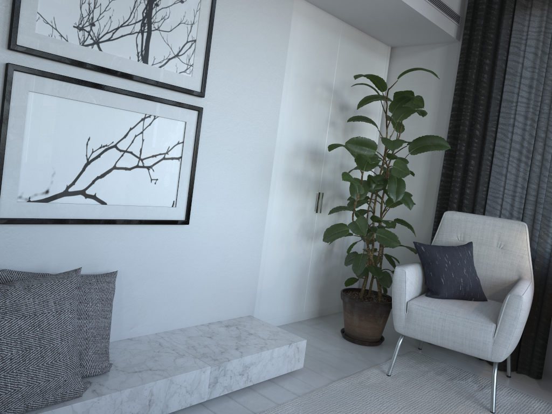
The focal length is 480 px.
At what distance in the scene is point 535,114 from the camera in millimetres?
2594

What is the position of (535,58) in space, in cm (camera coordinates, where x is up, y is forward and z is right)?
(70, 260, 141)

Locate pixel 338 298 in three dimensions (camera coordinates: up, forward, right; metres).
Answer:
(-0.76, 3.28, 0.43)

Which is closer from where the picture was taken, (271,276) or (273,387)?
(273,387)

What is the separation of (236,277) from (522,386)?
155 centimetres

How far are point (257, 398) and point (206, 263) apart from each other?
0.64 meters

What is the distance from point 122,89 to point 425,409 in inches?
71.0

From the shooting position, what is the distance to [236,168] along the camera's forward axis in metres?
2.32

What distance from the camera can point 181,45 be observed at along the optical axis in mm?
1985

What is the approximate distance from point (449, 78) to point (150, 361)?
8.06 ft

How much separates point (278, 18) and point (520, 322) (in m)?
1.80

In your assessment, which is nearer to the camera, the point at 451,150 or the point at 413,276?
the point at 413,276

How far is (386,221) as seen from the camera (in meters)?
2.67

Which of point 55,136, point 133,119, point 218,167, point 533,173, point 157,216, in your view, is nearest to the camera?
point 55,136

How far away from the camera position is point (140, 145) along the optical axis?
191 centimetres

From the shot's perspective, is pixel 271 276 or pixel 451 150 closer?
pixel 271 276

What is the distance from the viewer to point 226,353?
6.45 ft

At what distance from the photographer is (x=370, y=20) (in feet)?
9.40

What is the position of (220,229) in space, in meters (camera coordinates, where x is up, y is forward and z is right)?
(-0.20, 2.29, -0.26)

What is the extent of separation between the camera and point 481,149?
9.26 ft

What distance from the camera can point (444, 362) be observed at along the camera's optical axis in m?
2.62

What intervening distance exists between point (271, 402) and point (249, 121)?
1266mm

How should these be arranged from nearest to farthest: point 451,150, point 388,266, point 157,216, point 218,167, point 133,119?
point 133,119, point 157,216, point 218,167, point 451,150, point 388,266
